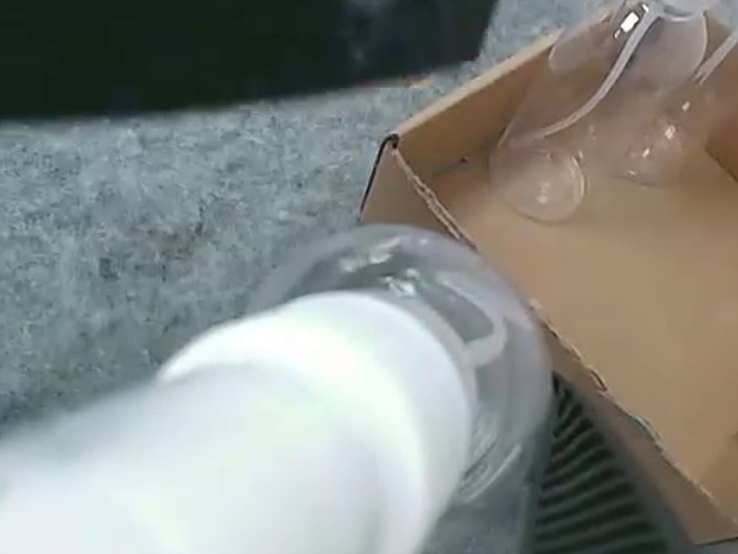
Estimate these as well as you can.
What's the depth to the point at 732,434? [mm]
Depth: 280 mm.
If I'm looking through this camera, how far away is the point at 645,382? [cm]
28.6 cm, roughly.
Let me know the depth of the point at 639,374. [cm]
Its depth is about 28.7 cm.
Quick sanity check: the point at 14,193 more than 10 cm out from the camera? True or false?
true
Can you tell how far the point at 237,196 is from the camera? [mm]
About 283 mm from the camera.
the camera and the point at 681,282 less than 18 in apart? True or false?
true
